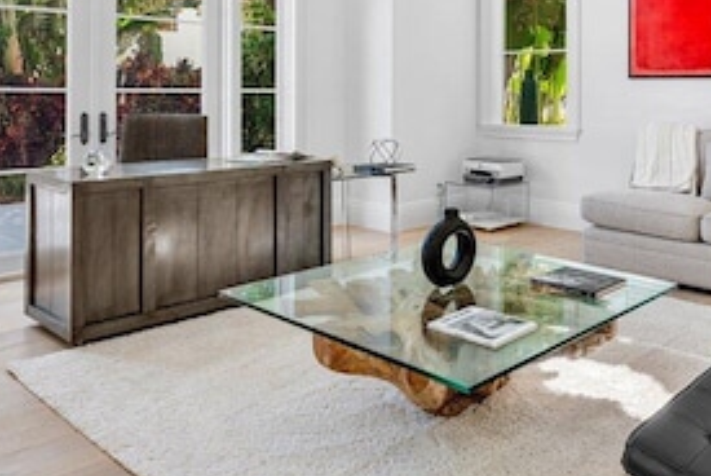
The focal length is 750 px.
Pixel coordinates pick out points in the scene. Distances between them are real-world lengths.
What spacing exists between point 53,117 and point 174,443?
291cm

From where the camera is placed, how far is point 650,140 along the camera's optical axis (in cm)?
473

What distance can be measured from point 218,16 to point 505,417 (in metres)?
3.87

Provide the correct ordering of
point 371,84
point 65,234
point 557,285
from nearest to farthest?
point 557,285 < point 65,234 < point 371,84

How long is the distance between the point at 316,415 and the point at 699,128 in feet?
11.0

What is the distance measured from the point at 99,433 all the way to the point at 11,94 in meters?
2.72

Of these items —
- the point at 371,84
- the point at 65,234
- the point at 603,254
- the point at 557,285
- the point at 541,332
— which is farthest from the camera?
the point at 371,84

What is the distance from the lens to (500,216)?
604 cm

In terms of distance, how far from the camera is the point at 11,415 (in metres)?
2.95

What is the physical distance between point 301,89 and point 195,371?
312 centimetres

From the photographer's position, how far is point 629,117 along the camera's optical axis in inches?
205

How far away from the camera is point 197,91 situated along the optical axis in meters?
5.45

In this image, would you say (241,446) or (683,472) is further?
(241,446)

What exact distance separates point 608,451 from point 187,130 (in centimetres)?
300

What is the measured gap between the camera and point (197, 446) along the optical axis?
102 inches

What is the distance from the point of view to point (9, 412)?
2.97 meters

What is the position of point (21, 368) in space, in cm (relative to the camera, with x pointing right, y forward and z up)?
(-124, 333, -47)

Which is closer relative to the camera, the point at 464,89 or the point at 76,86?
the point at 76,86

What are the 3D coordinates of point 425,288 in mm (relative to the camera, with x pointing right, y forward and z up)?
(268, 2786, -171)

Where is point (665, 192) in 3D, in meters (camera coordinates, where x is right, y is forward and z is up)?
(1.92, 4.41, 0.27)

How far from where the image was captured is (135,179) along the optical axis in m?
3.54

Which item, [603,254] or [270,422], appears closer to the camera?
[270,422]

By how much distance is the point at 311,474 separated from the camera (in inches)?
93.1
